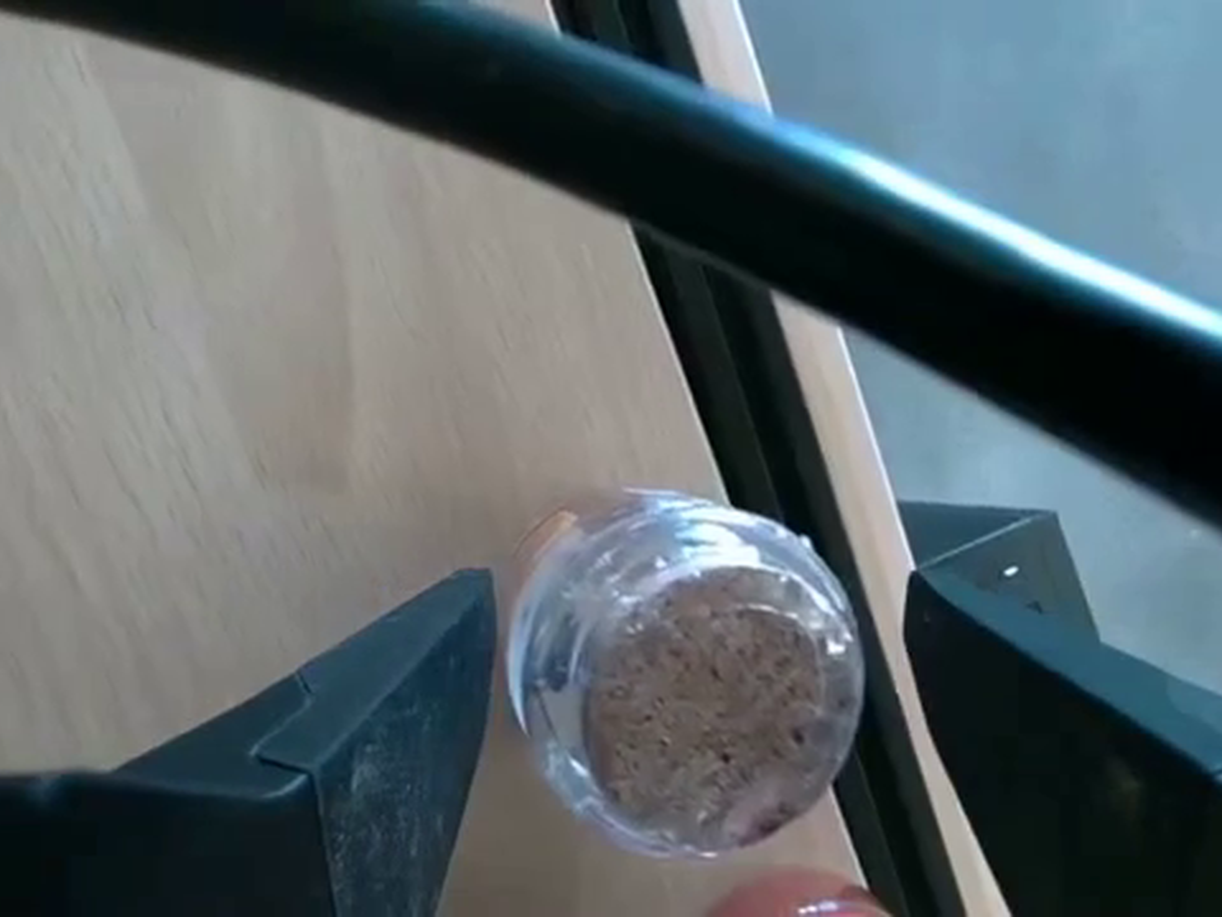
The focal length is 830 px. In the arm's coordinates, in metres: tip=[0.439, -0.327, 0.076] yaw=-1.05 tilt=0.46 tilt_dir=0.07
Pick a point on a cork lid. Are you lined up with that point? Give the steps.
Cork lid: pixel (686, 676)
Where the gripper would land: (705, 604)
Error right in the image ~ -0.006 m
Error up in the image ~ -0.007 m
Image right, in the arm's axes = (cos(yaw), sin(yaw)) = (cos(-1.05), sin(-1.05)) = (0.498, -0.867)
Image up, in the arm's axes = (-sin(yaw), cos(yaw)) = (0.867, 0.498)
Move = error right * image right + error up * image up = -0.006 * (0.498, -0.867) + (-0.007) * (0.867, 0.498) = (-0.009, 0.002) m
Target = tip + move = (0.439, -0.327) + (-0.009, 0.002) = (0.430, -0.325) m
Length of the move = sqrt((-0.009)**2 + 0.002**2) = 0.009 m
Lined up (within 0.02 m)? 0.009 < 0.02, so yes
